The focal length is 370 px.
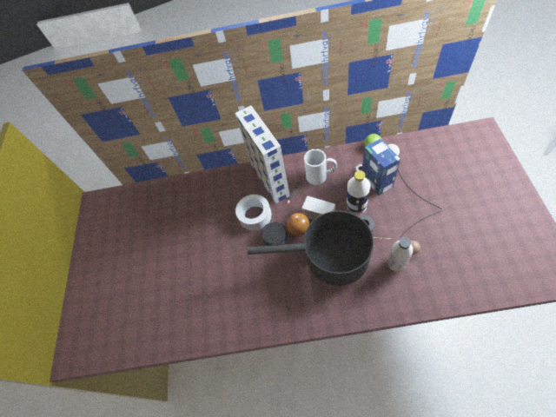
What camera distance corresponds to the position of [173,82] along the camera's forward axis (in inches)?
53.51

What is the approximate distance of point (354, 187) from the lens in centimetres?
111.9

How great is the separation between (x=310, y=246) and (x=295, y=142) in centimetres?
68.7

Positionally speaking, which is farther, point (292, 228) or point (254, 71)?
point (254, 71)

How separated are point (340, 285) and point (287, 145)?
2.721ft

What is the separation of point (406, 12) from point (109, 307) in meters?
1.37

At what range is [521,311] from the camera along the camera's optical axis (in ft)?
6.10

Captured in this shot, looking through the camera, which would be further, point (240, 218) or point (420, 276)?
point (240, 218)

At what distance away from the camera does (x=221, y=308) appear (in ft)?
3.71

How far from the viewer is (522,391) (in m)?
1.69

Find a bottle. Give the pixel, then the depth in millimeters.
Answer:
(400, 254), 1026 millimeters

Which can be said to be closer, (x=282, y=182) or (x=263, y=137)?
(x=263, y=137)

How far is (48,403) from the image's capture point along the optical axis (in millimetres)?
1929

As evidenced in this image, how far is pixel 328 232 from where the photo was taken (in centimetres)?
120.9

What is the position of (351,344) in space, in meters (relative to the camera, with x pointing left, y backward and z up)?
(-0.374, -1.884, -0.693)

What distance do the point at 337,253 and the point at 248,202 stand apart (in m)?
0.35

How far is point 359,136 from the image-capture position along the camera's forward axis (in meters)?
1.75

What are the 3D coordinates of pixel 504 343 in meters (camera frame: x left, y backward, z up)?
(-1.101, -1.797, -0.657)

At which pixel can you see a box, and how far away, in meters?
(380, 166), 1.138 meters
